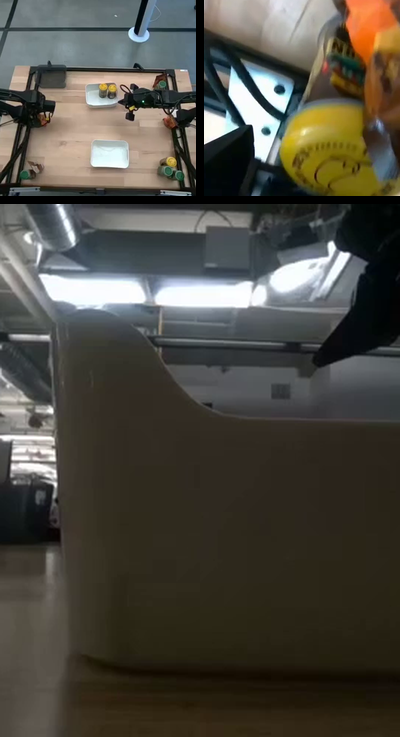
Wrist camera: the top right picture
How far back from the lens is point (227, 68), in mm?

It's 172 millimeters away.

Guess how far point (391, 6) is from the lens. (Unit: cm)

7.5 centimeters or so.

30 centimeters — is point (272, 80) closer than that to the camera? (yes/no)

Yes.

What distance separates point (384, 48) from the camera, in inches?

About 2.6 inches.

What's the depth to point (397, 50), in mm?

I'd estimate 64 millimeters.

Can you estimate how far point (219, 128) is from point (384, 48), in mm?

My estimate is 233 millimeters.

